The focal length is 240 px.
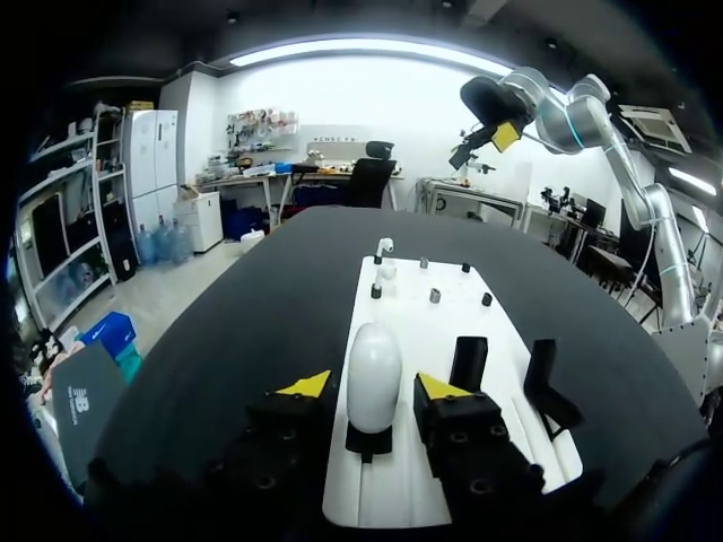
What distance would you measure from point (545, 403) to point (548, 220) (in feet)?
13.024

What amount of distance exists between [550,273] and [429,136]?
9.326ft

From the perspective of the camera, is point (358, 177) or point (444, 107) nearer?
point (358, 177)

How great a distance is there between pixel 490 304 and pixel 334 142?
3.019m

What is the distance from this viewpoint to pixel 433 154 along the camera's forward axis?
8.610 feet

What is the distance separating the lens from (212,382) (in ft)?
0.439

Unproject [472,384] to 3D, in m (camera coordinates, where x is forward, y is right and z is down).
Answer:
(0.125, 0.056, 0.059)

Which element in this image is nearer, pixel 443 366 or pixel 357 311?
pixel 443 366

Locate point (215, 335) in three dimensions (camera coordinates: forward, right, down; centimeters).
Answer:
(17.5, -14.6, 4.6)

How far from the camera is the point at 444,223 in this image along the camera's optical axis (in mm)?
582

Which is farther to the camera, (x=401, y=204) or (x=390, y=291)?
(x=401, y=204)

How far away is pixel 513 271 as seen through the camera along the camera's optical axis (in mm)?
353

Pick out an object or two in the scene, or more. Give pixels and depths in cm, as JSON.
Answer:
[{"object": "white earbud case", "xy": [373, 373], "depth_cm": 8.3}]

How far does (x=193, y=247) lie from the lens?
6.547ft

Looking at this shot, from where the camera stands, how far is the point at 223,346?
167mm

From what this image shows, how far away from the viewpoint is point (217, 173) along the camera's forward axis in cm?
230.9

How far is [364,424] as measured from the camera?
8.8 centimetres

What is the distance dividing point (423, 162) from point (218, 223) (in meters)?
2.586
